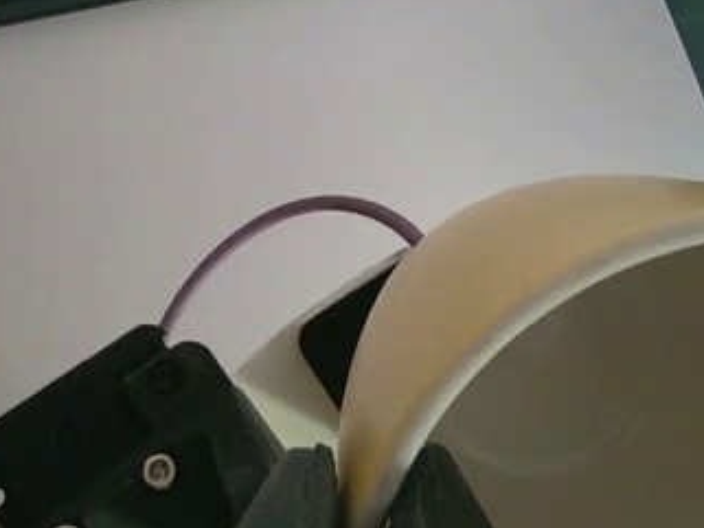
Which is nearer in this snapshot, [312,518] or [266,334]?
[312,518]

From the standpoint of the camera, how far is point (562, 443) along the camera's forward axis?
0.167 meters

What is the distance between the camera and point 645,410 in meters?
0.159

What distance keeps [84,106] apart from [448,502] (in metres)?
0.856

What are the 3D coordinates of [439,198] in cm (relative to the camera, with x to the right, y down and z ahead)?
(9.2, -7.0, 90.1)

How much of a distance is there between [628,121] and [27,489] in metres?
0.867

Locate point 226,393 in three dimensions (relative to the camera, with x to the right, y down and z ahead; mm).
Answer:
(-26, 27, 185)

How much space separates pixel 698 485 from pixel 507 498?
1.34 inches

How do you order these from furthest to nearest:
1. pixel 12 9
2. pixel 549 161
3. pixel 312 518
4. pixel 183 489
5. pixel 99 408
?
1. pixel 549 161
2. pixel 12 9
3. pixel 99 408
4. pixel 183 489
5. pixel 312 518

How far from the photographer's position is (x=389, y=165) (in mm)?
901

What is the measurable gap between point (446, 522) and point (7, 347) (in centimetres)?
81.9

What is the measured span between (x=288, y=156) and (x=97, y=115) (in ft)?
0.654

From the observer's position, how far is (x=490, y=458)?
16.7 centimetres

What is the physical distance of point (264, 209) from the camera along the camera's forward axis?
877mm

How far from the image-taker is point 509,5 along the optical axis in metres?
0.946

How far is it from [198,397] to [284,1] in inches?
31.19

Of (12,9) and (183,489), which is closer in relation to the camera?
(183,489)

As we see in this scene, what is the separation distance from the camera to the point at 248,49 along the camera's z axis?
2.949 ft

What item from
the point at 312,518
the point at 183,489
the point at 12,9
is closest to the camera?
the point at 312,518

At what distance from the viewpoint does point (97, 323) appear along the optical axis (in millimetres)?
835

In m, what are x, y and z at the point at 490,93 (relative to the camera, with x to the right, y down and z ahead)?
(0.151, -0.187, 0.927)

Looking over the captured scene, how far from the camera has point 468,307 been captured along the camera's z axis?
0.294ft

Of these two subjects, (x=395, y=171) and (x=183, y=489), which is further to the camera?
(x=395, y=171)
